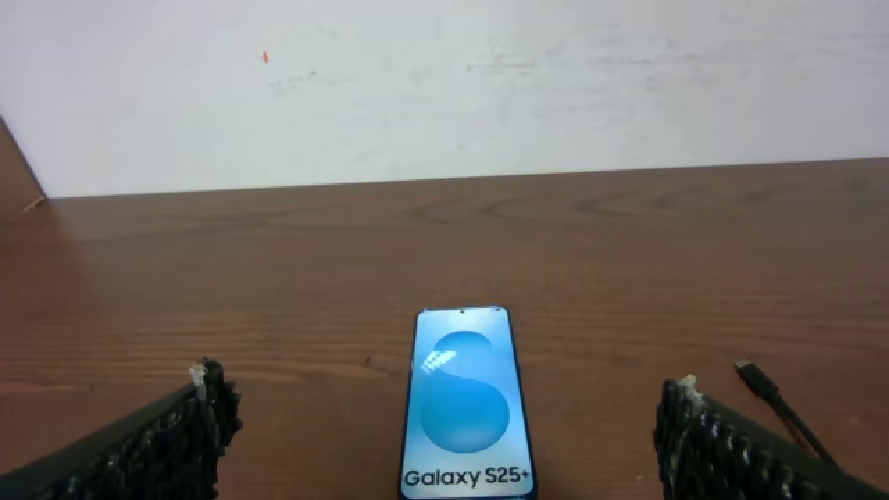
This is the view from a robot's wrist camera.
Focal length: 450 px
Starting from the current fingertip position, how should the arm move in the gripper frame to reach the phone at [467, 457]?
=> Right by 12 millimetres; down by 145 millimetres; forward by 106 millimetres
